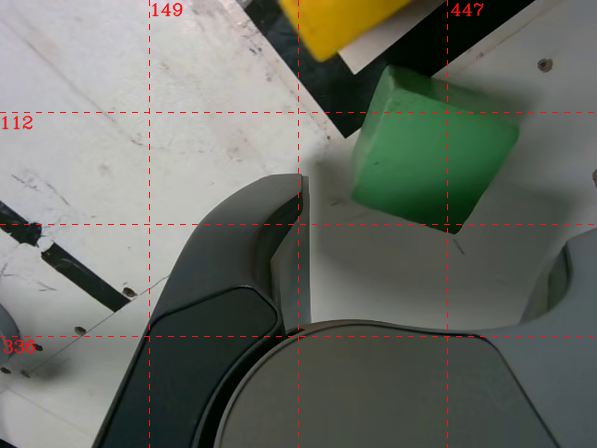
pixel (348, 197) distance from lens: 16.4 centimetres.
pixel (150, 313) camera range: 23.3 centimetres.
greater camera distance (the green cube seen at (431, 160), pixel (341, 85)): Pixel (341, 85).
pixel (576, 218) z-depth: 15.1 centimetres.
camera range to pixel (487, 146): 10.2 centimetres.
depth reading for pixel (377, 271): 18.4 centimetres.
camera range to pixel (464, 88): 13.0 centimetres.
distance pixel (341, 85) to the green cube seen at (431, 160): 5.1 centimetres.
